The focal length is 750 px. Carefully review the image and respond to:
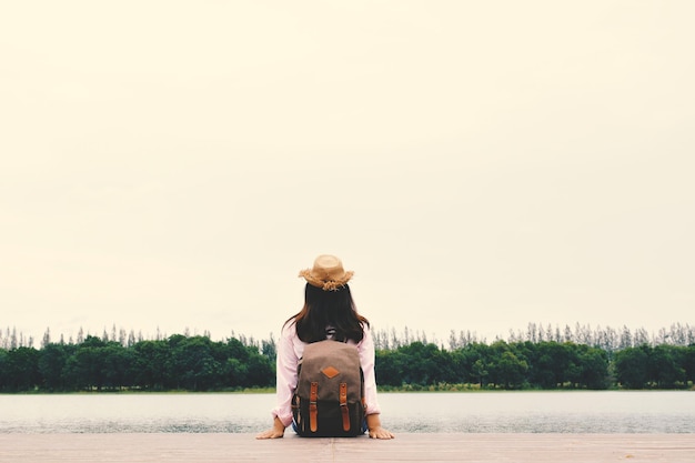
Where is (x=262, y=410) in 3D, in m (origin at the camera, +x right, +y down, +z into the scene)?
(-7.34, 15.45, 64.94)

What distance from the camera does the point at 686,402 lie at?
7469 centimetres

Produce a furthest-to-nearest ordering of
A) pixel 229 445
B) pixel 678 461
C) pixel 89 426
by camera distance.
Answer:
1. pixel 89 426
2. pixel 229 445
3. pixel 678 461

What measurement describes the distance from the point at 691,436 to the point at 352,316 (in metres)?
2.94

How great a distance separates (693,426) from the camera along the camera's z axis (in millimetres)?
41469

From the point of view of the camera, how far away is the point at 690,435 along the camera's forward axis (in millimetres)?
6281

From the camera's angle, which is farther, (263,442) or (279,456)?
(263,442)

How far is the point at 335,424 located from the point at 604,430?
36870mm

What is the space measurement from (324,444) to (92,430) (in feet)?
125

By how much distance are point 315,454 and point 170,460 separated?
94cm

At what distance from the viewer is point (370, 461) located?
4637mm

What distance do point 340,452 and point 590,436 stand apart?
7.61 feet

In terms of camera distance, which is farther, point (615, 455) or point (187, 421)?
point (187, 421)

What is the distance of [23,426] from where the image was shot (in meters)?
42.3

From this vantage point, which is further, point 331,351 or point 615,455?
point 331,351

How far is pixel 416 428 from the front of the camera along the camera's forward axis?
40.5 metres

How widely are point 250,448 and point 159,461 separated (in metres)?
0.80

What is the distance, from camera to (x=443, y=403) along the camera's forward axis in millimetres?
77500

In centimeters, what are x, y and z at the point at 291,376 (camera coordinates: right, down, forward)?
(-48, 124, 639)

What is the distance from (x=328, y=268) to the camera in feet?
20.3

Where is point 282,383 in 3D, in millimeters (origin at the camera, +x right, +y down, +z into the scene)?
(-552, 1293, 6391)

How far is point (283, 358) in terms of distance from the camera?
6.39 metres

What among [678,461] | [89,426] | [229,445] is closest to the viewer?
[678,461]
